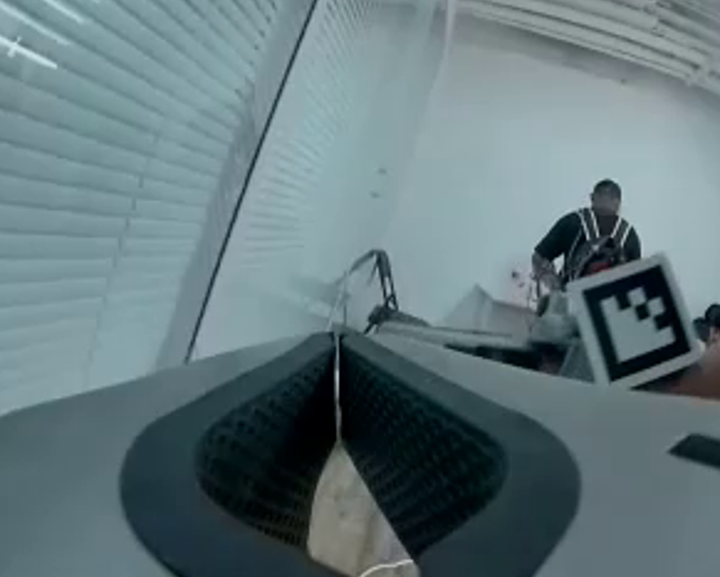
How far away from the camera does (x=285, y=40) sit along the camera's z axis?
43.8cm

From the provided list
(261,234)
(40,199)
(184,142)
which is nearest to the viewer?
(40,199)

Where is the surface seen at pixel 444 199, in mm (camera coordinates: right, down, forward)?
(615, -619, 2628)

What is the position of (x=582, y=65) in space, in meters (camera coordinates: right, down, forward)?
(1.857, -1.643, 2.400)

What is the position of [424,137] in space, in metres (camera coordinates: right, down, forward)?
(0.491, -1.081, 2.567)

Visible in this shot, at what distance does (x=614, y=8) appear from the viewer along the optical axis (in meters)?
1.789

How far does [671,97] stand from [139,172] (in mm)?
3734

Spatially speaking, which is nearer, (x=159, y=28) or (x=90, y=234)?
(x=159, y=28)

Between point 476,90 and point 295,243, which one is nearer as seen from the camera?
point 295,243

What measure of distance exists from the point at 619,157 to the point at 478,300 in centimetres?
157.2

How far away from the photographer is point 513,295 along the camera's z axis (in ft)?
8.886

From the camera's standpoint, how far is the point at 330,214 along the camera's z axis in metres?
1.028

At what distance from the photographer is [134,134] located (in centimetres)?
29.2

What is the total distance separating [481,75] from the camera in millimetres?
2477

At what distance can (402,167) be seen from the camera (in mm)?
2128

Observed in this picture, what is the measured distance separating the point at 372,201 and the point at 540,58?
2148mm

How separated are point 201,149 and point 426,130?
2.474m

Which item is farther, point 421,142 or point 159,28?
point 421,142

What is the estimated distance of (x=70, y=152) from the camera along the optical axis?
0.785 ft

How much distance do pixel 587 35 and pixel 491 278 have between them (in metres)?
1.927

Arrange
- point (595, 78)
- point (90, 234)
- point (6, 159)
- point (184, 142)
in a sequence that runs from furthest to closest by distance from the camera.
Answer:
1. point (595, 78)
2. point (184, 142)
3. point (90, 234)
4. point (6, 159)

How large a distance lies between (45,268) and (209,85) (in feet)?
0.830

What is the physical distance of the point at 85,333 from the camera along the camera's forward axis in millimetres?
354
